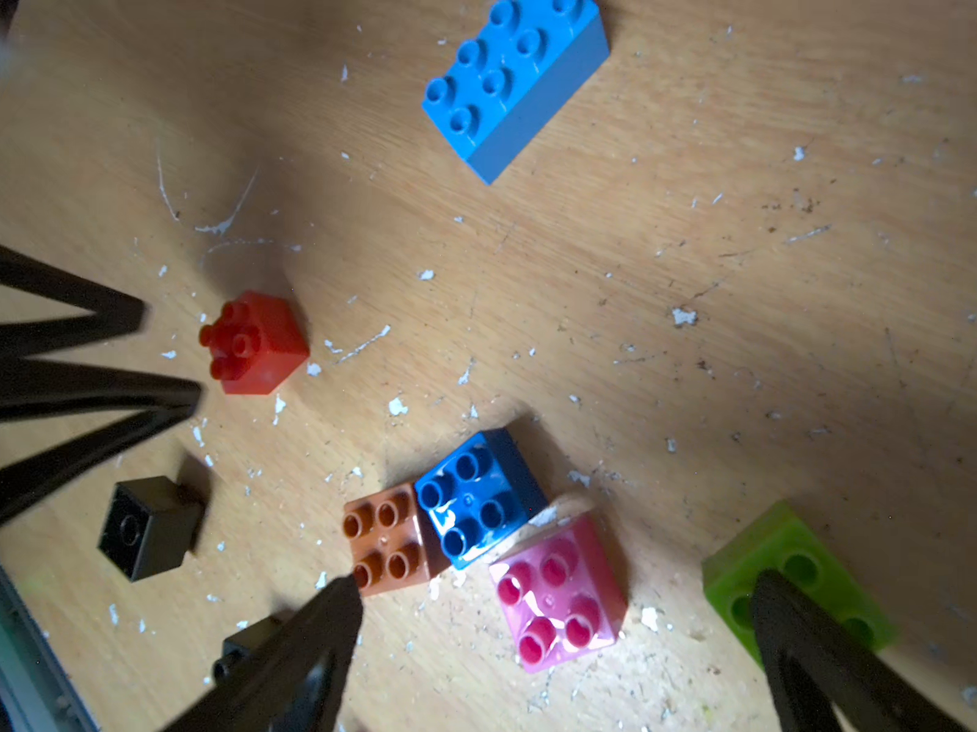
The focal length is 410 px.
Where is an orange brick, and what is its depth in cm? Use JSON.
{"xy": [386, 540], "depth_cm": 14.4}
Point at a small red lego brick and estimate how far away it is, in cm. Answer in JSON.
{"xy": [254, 342], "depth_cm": 17.2}
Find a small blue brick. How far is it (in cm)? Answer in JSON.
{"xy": [477, 497], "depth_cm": 13.4}
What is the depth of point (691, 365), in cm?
13.3
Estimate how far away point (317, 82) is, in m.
0.199
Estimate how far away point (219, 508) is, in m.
0.201
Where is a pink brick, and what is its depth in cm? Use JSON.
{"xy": [557, 590], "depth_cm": 12.2}
